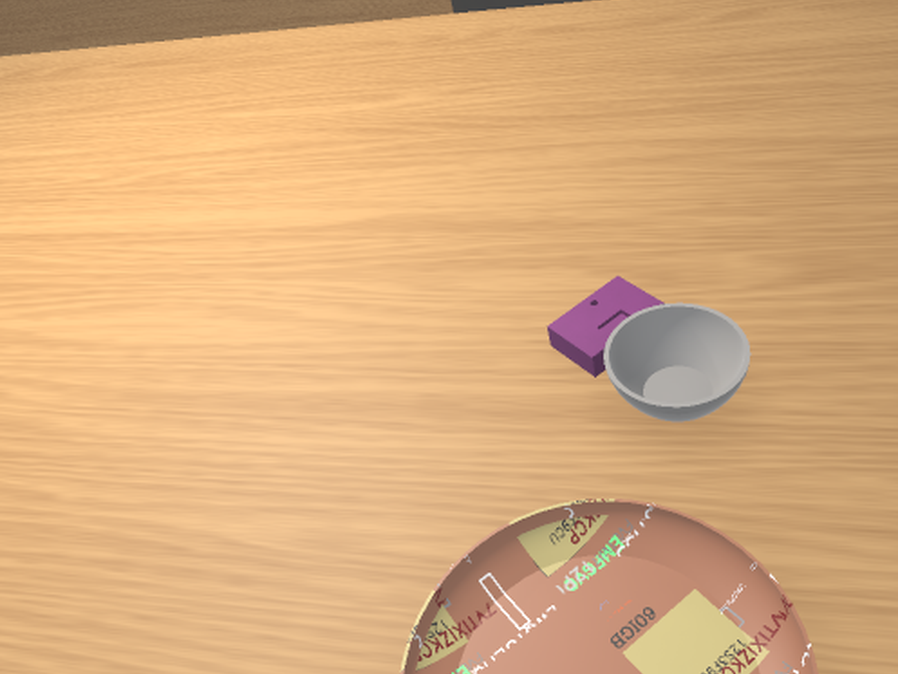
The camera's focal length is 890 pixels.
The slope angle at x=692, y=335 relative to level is 61°.
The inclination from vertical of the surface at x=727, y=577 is 58°.
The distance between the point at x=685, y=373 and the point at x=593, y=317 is 0.083 m.
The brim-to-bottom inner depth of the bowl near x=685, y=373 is 0.040 m.
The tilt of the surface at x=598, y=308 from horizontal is 1°.
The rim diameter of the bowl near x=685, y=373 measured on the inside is 0.091 m.
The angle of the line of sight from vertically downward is 47°.
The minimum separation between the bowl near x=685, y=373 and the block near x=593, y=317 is 0.015 m.
